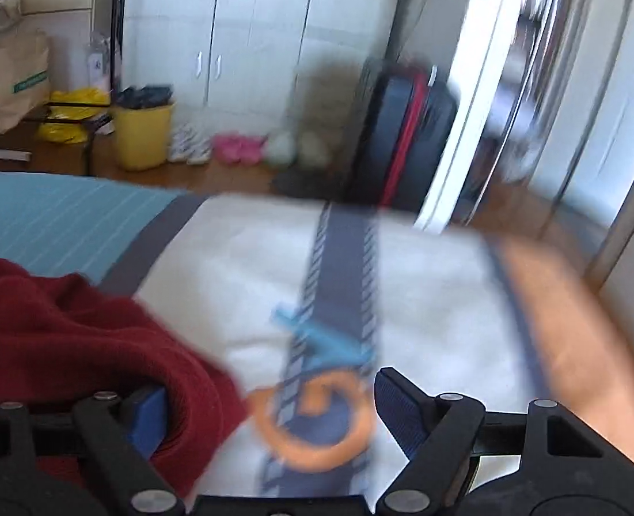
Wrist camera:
1. Can you tell how far the spot at pixel (x=490, y=25) is from the camera?
A) 1443 millimetres B) 996 millimetres
B
2. Can you tell how far the spot at pixel (x=459, y=88) is from the camera?
A) 7816 millimetres B) 4062 millimetres C) 2111 millimetres D) 1097 millimetres
D
3. Can you tell how far the spot at pixel (x=226, y=107) is from the camera?
A) 377 millimetres B) 1660 millimetres C) 791 millimetres
B
4. Can you tell how far the spot at pixel (x=87, y=33) is from the camera?
A) 1429 millimetres B) 3866 millimetres C) 6359 millimetres D) 2351 millimetres
A
5. Can you tell how far the spot at pixel (x=15, y=89) is from the camera?
A) 1180 millimetres B) 589 millimetres
A
6. Can you tell how far the spot at pixel (x=240, y=239) is from the camera?
A) 185 millimetres B) 85 millimetres C) 39 millimetres D) 404 millimetres
D
7. What's the range from the camera to the spot at pixel (x=525, y=497)?
A) 54 millimetres B) 77 millimetres
A
